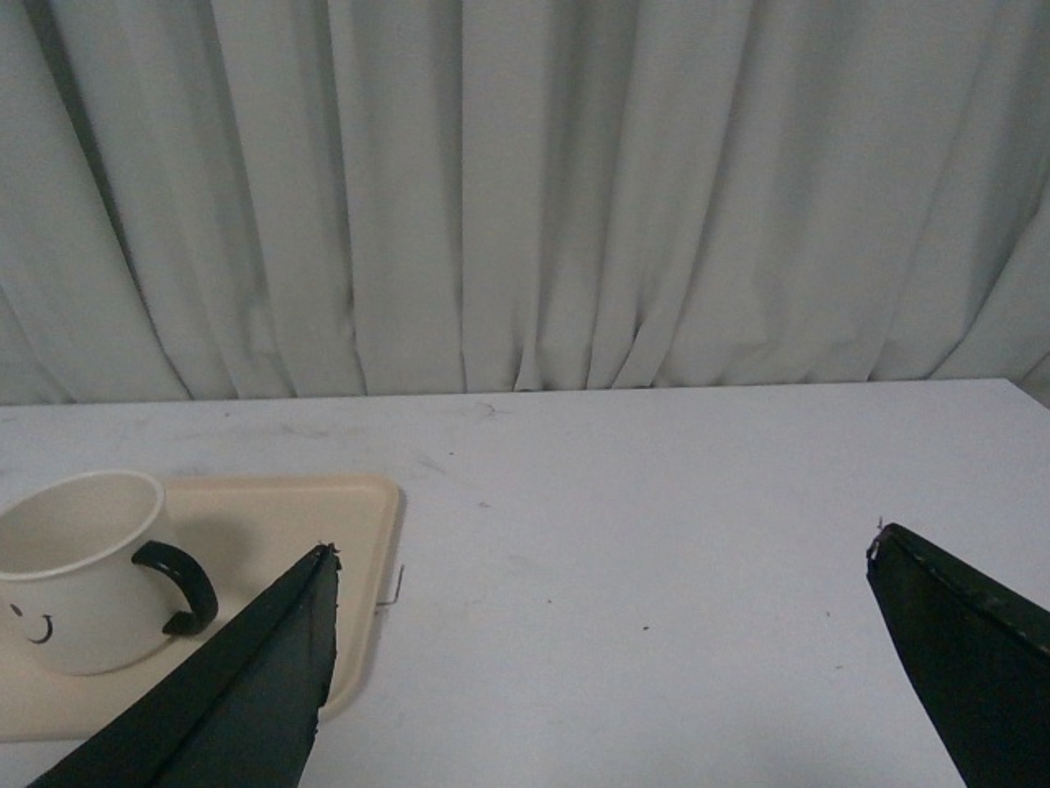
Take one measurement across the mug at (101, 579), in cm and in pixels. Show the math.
True size ≈ 11.8 cm
Edge pixels: (54, 485), (140, 658)
Size in the image = √((140 − 54)² + (658 − 485)²) = 193 px
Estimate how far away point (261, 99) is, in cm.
47.4
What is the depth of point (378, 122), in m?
0.488
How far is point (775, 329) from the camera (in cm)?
62.7
